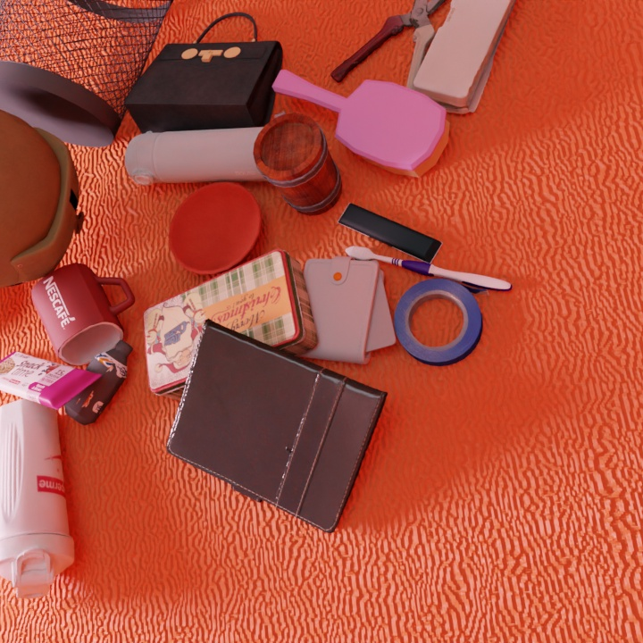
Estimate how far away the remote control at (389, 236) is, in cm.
93.1
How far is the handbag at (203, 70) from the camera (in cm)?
108.5
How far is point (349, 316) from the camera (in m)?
0.886
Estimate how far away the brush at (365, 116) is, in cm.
96.9
